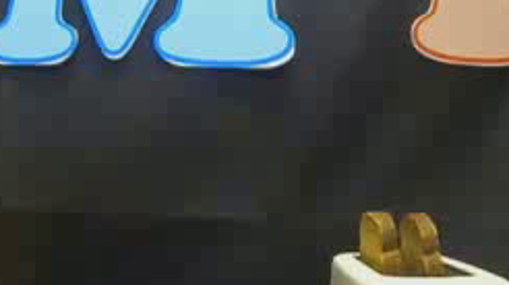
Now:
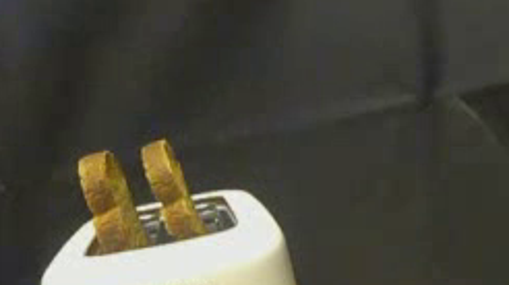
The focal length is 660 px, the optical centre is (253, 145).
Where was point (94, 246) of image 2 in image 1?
[378, 269]
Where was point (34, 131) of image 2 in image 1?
[298, 183]
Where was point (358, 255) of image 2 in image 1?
out of view
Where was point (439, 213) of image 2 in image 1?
out of view
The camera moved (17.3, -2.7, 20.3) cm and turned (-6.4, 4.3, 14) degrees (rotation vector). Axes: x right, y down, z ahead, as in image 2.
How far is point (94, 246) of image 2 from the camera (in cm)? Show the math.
In image 1: (378, 269)
Lens distortion: too large to triangulate
Estimated depth ~ 37.2 cm
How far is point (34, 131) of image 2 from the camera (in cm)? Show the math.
In image 1: (298, 183)
Lens distortion: too large to triangulate
Estimated depth ~ 50.5 cm
